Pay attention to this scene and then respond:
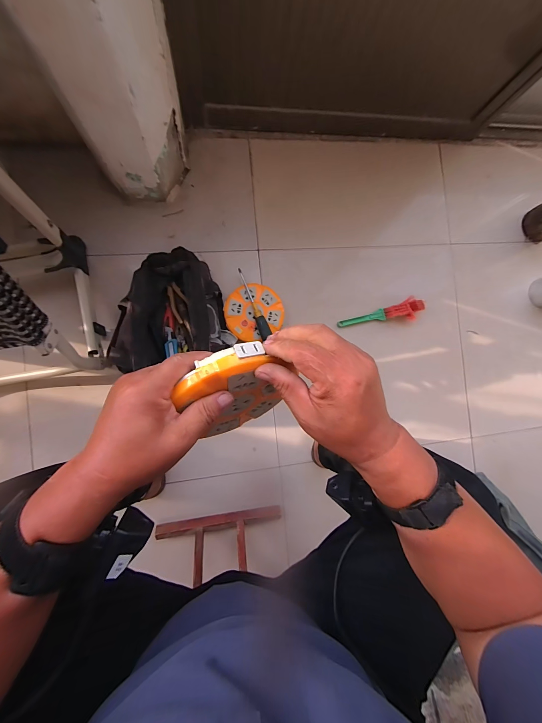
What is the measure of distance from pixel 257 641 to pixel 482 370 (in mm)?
929

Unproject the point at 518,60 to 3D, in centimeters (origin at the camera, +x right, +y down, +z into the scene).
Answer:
(57.4, -69.9, 65.2)

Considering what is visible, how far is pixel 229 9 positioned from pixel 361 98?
35.5 centimetres

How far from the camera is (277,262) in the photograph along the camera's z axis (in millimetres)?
791

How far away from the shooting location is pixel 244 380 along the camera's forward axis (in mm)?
267

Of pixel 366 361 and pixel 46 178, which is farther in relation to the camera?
pixel 46 178

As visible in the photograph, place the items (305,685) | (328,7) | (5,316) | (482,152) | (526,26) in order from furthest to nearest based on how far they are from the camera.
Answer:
1. (482,152)
2. (526,26)
3. (328,7)
4. (5,316)
5. (305,685)

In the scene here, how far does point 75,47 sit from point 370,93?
646 millimetres

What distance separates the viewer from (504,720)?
19.6 centimetres

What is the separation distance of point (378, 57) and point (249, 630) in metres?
1.008

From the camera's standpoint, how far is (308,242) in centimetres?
80.6

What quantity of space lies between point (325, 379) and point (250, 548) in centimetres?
67.8

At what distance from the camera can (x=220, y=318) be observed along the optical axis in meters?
0.738

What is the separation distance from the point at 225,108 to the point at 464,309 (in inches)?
33.88

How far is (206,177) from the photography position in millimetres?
752

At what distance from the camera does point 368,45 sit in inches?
23.01

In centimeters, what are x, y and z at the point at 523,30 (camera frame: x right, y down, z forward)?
(53.6, -70.3, 59.5)

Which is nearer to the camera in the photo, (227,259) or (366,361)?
(366,361)

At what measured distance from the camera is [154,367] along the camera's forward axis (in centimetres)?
24.0

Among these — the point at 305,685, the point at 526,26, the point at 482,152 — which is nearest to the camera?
the point at 305,685

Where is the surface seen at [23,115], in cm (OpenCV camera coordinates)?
(-52.4, -52.0, 59.3)

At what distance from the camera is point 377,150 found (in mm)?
811

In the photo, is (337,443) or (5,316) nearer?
(337,443)
